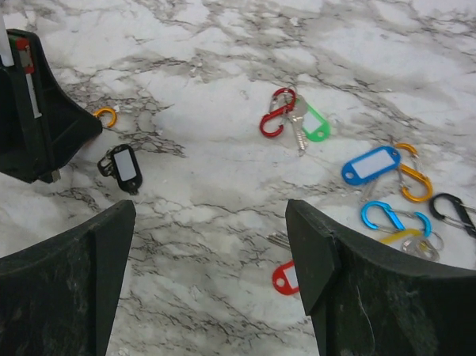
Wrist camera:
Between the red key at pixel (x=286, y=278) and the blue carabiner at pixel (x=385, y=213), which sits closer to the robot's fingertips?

red key

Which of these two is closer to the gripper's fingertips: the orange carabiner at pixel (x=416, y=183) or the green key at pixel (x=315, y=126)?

green key

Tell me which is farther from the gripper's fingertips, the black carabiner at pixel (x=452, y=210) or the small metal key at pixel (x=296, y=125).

black carabiner

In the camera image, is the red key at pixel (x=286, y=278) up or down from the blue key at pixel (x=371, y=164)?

down

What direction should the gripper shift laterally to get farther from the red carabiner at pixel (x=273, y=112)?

left

